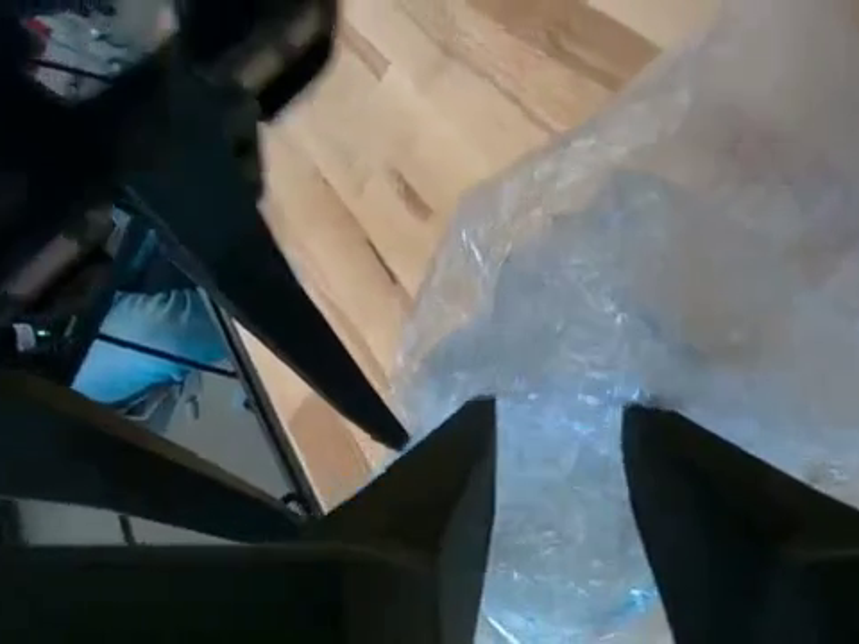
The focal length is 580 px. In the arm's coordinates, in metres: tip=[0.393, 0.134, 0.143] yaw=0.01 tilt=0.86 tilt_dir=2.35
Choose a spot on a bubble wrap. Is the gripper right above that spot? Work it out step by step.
Bubble wrap: at (770, 260)
Going straight down, the gripper lands at: (777, 436)
Gap right in the image ≈ 0.004 m
Gap up in the image ≈ 0.067 m
Image right, in the arm's axes = (cos(yaw), sin(yaw)) = (cos(0.01), sin(0.01)) = (1.000, 0.010)
Image up, in the arm's axes = (-sin(yaw), cos(yaw)) = (-0.010, 1.000)
Move = gap right * image right + gap up * image up = 0.004 * (1.000, 0.010) + 0.067 * (-0.010, 1.000) = (0.003, 0.067) m
New position = tip + move = (0.393, 0.134) + (0.003, 0.067) = (0.396, 0.201) m
Length of the move = sqrt(0.003^2 + 0.067^2) = 0.067 m
Lined up (within 0.02 m)? 0.067 >= 0.02, so no
